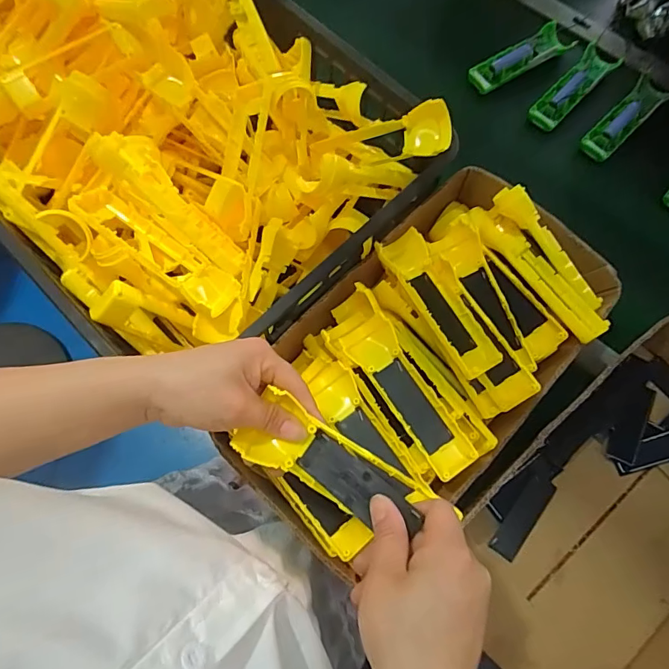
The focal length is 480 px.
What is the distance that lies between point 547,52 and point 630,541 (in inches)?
26.68

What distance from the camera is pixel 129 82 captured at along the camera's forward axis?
1.745 feet

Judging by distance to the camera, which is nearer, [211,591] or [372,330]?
[211,591]

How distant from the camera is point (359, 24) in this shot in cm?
86.8

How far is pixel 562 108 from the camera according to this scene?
68.7 cm

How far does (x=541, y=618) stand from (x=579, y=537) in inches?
3.59

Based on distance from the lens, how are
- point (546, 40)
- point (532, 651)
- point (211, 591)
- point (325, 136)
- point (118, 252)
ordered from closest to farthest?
point (211, 591) < point (118, 252) < point (532, 651) < point (325, 136) < point (546, 40)

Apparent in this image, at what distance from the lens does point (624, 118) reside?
679 millimetres

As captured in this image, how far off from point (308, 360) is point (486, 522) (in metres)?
0.26

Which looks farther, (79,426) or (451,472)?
(451,472)

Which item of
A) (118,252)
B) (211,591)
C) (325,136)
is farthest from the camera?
(325,136)

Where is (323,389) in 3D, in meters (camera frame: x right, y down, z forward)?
(-0.011, 0.055, 0.469)

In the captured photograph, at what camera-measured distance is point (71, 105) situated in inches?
19.24

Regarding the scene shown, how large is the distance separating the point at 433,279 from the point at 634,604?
1.283 ft

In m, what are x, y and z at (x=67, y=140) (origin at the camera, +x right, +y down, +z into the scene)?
(-0.291, -0.211, 0.524)

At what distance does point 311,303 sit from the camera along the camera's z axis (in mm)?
496

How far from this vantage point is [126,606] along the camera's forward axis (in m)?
0.21

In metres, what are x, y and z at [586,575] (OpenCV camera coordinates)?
(0.264, 0.252, 0.492)

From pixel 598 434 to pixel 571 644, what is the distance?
0.21m

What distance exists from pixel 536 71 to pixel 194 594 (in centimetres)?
80.9

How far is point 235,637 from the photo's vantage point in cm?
23.2

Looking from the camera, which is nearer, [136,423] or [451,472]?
[136,423]

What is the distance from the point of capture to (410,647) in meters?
0.23
